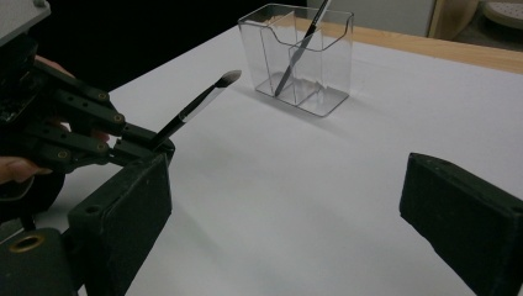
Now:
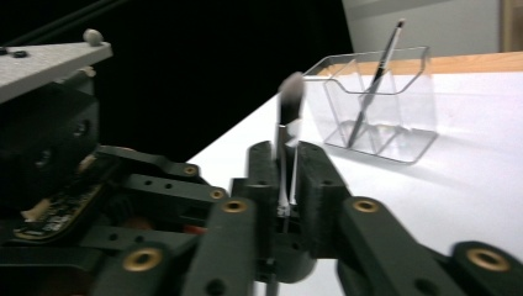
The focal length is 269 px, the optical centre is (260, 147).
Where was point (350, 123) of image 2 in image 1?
[280, 75]
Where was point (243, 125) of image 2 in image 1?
[180, 60]
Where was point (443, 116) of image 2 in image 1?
[357, 81]
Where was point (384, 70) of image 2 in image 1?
[315, 28]
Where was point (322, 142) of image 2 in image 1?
[253, 88]
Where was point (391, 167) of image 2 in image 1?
[306, 118]
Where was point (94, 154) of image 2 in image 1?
moved
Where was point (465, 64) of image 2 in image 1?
[388, 40]
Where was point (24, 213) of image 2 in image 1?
moved
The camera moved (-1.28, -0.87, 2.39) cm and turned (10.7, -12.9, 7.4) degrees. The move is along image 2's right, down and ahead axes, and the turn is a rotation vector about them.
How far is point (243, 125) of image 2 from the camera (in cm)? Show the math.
In image 1: (180, 60)
Lens distortion: small
Without the rotation = (180, 60) rotated by (-10.7, 12.9, -7.4) degrees = (238, 122)
Parallax in x = 238 - 243 = -5 px, too small to triangulate
Depth by eye ≈ 53.9 cm
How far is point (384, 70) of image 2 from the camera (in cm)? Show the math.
In image 1: (315, 28)
Lens distortion: small
Without the rotation = (315, 28) rotated by (-10.7, 12.9, -7.4) degrees = (363, 69)
Parallax in x = 363 - 384 = -21 px
Pixels from centre = 363 - 260 = 103 px
Depth = (focal length * move right - pixels from centre * move ahead) / parallax = (269 * (-1.28) - 103 * 2.39) / (-21) = (-344.32 - 246.17) / (-21) = -590.49 / (-21) = 28.1 cm
